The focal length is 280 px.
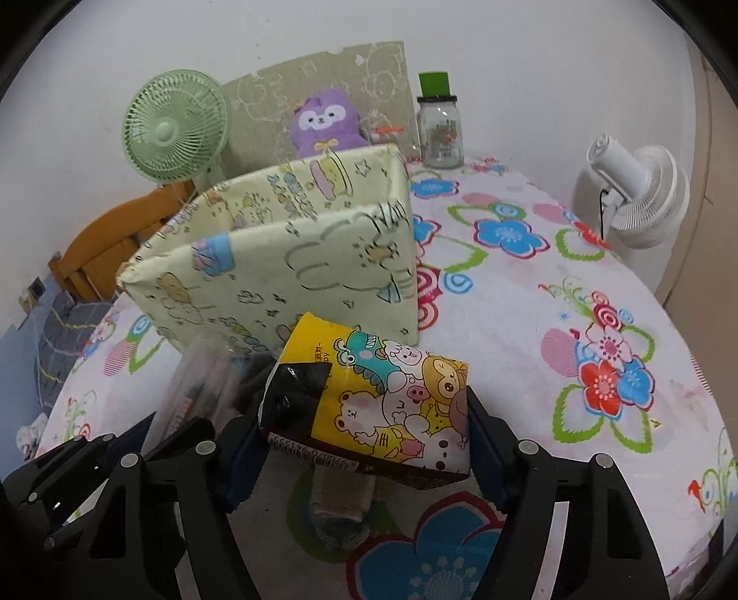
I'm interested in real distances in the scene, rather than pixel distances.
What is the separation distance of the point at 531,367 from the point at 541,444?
1.96 inches

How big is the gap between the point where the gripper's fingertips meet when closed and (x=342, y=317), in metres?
0.04

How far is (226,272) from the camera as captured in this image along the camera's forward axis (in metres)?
0.13

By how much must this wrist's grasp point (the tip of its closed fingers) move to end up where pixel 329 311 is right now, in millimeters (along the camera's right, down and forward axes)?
(-21, -39, 19)

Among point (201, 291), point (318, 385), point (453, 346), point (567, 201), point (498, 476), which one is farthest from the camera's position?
point (567, 201)

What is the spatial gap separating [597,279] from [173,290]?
0.32 m

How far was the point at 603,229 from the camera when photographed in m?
0.48

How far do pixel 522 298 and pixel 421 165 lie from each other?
395 millimetres

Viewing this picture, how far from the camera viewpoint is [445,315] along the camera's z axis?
0.19 m

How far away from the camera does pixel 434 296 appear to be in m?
0.21

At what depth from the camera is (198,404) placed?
12.5 centimetres

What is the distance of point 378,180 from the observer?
23.0 cm

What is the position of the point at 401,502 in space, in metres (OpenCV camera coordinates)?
(0.016, 0.087, 0.112)

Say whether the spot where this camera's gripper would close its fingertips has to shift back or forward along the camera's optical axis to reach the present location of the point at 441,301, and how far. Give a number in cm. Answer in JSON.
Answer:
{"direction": "forward", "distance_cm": 7.5}

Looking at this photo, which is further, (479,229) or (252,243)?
(479,229)

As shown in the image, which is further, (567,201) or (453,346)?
(567,201)

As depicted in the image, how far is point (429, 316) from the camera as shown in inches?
7.68

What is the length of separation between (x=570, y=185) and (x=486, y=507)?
80.3 cm

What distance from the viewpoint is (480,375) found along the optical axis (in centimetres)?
15.4

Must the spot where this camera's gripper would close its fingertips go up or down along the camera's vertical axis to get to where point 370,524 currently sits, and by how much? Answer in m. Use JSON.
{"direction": "down", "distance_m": 0.060}

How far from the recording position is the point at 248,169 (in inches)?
22.30

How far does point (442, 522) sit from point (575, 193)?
83.4 cm

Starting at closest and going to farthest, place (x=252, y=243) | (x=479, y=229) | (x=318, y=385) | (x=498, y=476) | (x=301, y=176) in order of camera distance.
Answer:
(x=498, y=476), (x=318, y=385), (x=252, y=243), (x=301, y=176), (x=479, y=229)

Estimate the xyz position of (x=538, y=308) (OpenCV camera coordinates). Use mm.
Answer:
(125, -6, 181)

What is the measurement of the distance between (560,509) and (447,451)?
8.2cm

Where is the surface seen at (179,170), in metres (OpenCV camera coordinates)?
(-0.323, -0.252, 0.362)
